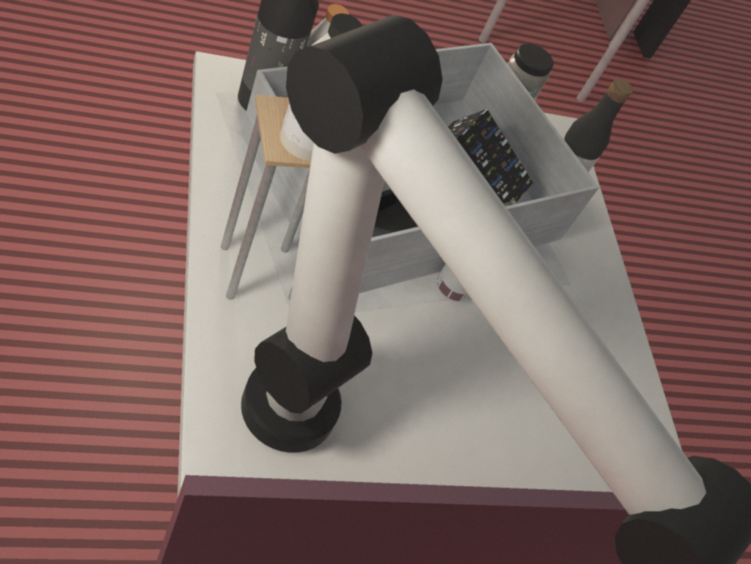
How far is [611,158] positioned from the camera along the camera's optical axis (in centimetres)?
287.1

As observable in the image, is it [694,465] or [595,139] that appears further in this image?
[595,139]

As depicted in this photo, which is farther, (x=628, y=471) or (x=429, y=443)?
(x=429, y=443)

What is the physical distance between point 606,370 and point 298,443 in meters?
0.409

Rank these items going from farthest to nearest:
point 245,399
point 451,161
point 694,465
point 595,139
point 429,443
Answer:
point 595,139
point 429,443
point 245,399
point 694,465
point 451,161

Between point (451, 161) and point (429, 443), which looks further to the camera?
point (429, 443)

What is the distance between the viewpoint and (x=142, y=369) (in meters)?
1.949

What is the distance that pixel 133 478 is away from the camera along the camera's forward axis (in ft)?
5.916

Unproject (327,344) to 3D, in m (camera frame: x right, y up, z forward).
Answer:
(-0.048, -0.063, 0.908)

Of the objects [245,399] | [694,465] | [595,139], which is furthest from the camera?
[595,139]

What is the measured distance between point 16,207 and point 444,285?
4.190 ft

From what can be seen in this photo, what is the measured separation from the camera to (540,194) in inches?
54.46

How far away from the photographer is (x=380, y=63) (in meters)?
0.690

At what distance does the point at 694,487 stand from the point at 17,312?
158.3cm

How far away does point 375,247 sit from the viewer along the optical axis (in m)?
1.110

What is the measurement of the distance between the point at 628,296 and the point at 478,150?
32.1 cm

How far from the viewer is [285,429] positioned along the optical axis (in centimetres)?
100.6

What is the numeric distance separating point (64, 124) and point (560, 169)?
1431 millimetres

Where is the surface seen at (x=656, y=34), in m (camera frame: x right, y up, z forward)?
(0.987, 0.871, 3.204)

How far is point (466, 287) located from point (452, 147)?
0.112m

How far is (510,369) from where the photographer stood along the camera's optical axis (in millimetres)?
1198

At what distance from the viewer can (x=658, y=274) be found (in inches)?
103.22

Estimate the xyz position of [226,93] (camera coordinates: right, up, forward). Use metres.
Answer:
(-0.219, 0.277, 1.338)
